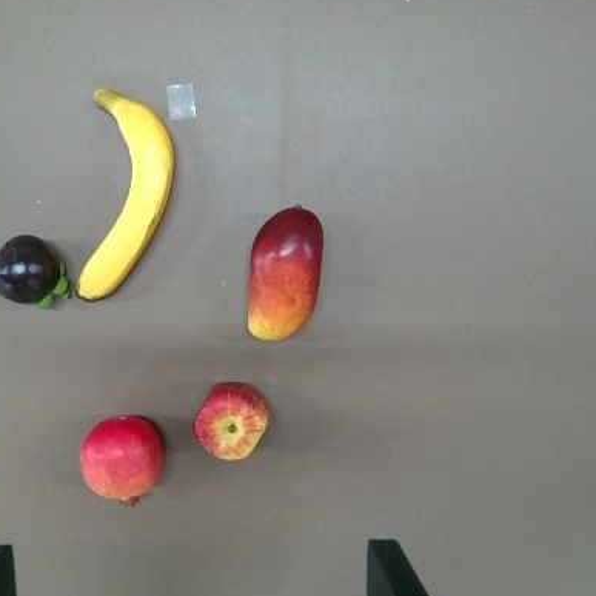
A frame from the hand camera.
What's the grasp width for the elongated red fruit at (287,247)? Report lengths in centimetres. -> Around 6.0 centimetres, I'd say.
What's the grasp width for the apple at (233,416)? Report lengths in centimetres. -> Around 6.2 centimetres, I'd say.
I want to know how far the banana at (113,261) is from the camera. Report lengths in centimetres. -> It's roughly 53.8 centimetres from the lens.
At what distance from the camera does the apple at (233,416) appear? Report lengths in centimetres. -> Approximately 54.0 centimetres.
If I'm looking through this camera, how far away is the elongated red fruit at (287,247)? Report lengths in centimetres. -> I'd estimate 51.1 centimetres.
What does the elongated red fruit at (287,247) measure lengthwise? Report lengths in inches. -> It's about 4.5 inches long.
